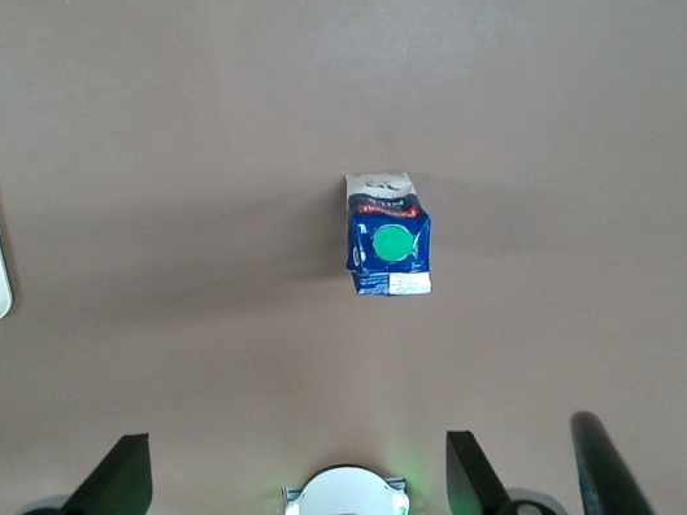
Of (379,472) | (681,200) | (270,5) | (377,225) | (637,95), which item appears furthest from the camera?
(379,472)

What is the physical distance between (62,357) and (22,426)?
0.134 metres

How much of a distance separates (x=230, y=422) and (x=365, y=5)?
1.881 feet

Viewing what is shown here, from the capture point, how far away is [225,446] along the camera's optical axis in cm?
72.8

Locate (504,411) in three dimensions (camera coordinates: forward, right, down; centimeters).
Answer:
(72.4, 23.1, 22.2)

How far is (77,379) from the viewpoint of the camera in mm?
688

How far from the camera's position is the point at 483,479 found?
0.398 ft

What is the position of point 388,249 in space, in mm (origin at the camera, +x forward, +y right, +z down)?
(439, 39, -7)

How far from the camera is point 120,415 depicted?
27.83 inches

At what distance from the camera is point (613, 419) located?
0.733 meters

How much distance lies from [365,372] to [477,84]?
1.311 ft

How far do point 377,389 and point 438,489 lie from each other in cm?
19.9

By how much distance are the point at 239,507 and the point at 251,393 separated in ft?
0.663

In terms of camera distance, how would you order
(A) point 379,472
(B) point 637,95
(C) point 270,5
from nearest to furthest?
(C) point 270,5, (B) point 637,95, (A) point 379,472

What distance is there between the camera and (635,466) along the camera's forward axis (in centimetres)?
75.9

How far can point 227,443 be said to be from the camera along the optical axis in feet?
2.380

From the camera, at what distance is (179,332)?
26.47 inches

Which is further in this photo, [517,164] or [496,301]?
[496,301]

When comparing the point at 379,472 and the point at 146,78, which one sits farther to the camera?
the point at 379,472

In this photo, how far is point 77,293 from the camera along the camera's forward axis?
0.652m

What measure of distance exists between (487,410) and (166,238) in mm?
503

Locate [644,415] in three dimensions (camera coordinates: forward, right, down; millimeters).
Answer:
(734, 437, 230)

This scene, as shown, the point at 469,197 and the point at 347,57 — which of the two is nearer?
the point at 347,57
